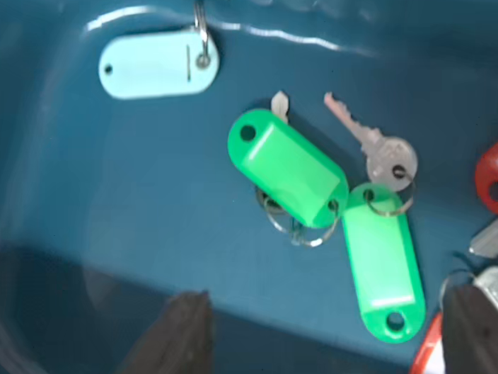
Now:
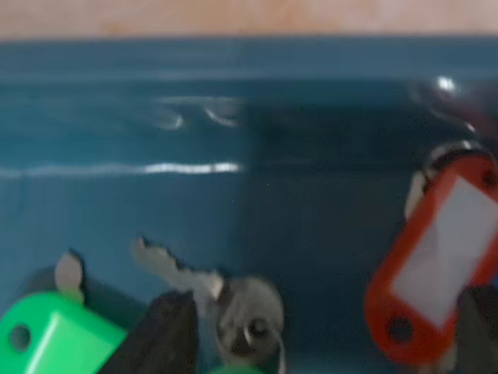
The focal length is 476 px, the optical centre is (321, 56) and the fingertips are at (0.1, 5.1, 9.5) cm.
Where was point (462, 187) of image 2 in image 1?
out of view
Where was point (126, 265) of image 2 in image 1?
[318, 109]
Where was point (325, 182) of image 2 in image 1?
[460, 88]
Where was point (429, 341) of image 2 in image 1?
out of view
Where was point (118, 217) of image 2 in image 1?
[316, 77]
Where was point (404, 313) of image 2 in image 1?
out of view
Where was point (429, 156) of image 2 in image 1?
out of view
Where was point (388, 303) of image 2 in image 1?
[492, 172]
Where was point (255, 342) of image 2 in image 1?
[394, 179]
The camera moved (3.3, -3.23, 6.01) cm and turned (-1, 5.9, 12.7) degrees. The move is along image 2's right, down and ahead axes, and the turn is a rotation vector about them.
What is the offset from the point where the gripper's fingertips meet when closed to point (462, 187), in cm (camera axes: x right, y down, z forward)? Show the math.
Match in image 1: out of view, so can't triangulate
Depth by eye ≈ 11.4 cm
Right of the camera ≈ 3.4 cm
Down from the camera ≈ 2.9 cm
Offset = (right, down, depth) - fingertips = (3.4, 2.9, 11.4) - (0.1, 5.1, 9.5) = (3.3, -2.2, 1.9) cm
Between the fingers? no
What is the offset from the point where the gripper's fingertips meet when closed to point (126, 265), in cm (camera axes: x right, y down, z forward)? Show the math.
Match in image 1: (318, 109)
Lens distortion: small
With the camera's turn undone = (318, 109) rotated by (1, -5.9, -12.7) degrees = (280, 106)
Parallax in y = 106 - 265 = -159 px
Pixels from centre = 106 - 56 = 50 px
Depth = (focal length * move down - pixels from centre * move ahead) / parallax = (476 * (-3.23) - 50 * 6.01) / (-159) = (-1537.48 - 300.5) / (-159) = -1837.98 / (-159) = 11.6 cm
Right of the camera ≈ -4.8 cm
Down from the camera ≈ 4.8 cm
Offset = (right, down, depth) - fingertips = (-4.8, 4.8, 11.6) - (0.1, 5.1, 9.5) = (-4.9, -0.3, 2.1) cm
Between the fingers? no
